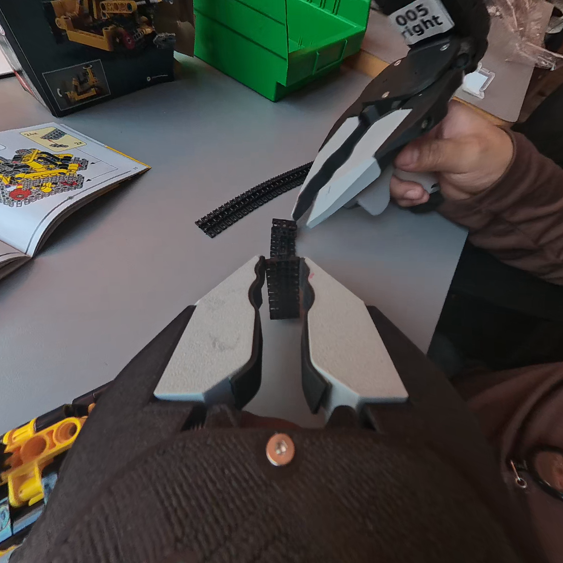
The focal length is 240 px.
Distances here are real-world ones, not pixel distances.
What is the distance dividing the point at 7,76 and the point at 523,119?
109.12 inches

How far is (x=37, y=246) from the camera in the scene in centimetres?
16.7

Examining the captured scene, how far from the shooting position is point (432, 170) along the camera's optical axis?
198mm

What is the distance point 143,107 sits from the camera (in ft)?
0.87

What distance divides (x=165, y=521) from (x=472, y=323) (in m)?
0.37

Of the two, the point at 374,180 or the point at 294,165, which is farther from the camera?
the point at 294,165

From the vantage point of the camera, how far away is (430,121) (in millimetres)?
159

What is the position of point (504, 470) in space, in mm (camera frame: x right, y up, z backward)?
(170, -144, -182)

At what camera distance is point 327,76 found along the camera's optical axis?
0.38 meters

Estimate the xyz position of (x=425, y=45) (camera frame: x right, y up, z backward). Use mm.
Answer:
(110, 180, -183)

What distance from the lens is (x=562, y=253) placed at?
241 mm

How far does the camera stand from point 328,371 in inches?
2.75

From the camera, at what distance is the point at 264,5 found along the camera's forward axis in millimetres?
241

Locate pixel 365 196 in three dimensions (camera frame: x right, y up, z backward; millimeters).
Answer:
(68, 68, -193)

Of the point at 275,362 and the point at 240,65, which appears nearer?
the point at 275,362

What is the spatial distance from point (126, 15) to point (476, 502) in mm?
381

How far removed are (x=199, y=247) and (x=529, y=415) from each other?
309mm

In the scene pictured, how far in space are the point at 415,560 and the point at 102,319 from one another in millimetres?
182

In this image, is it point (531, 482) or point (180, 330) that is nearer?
point (180, 330)

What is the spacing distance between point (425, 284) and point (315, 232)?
109mm

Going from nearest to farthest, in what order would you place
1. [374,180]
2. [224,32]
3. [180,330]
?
1. [180,330]
2. [374,180]
3. [224,32]

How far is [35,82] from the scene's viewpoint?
0.21 metres

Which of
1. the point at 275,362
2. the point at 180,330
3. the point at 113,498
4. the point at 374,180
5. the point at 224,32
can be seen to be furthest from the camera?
the point at 224,32
